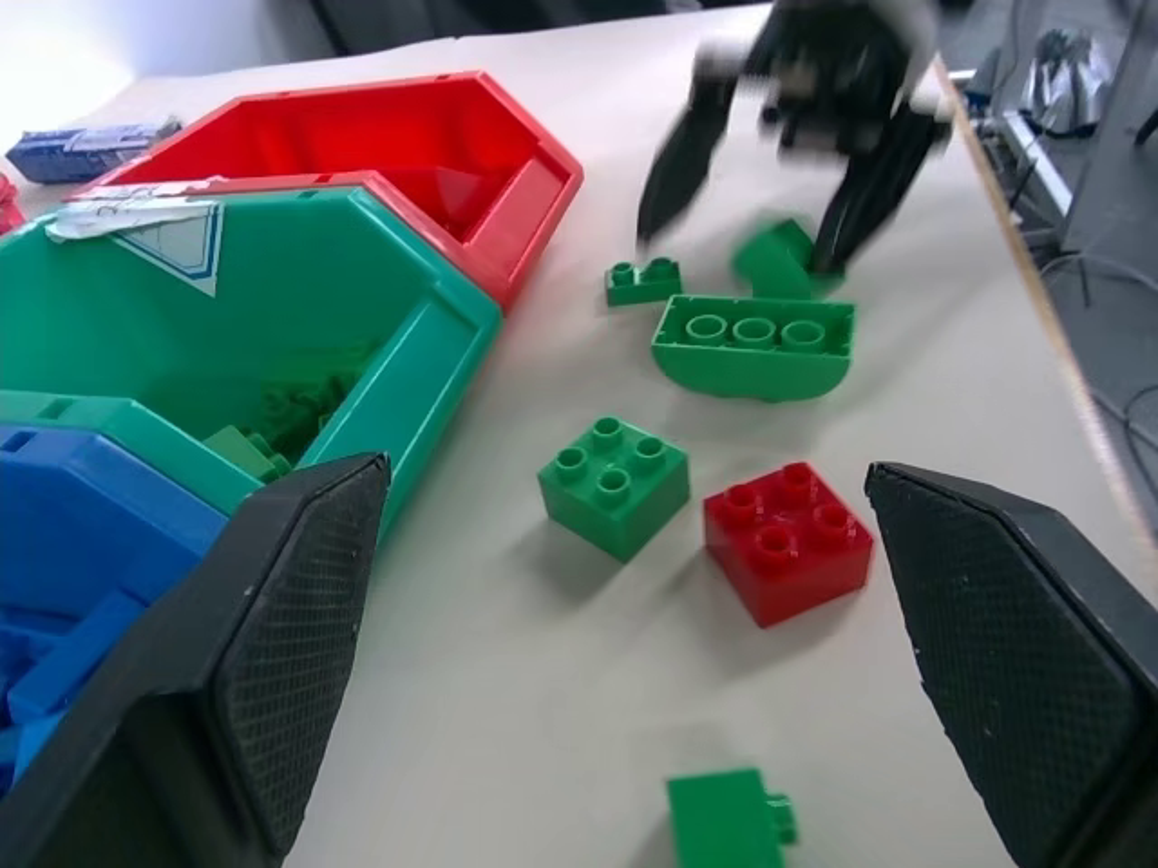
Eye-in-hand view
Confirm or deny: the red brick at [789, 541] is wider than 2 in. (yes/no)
no
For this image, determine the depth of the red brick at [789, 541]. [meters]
roughly 0.175 m
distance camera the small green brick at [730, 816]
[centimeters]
roughly 13.8 cm
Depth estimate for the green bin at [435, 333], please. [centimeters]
roughly 23.4 cm
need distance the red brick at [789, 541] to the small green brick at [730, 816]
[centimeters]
roughly 6.5 cm
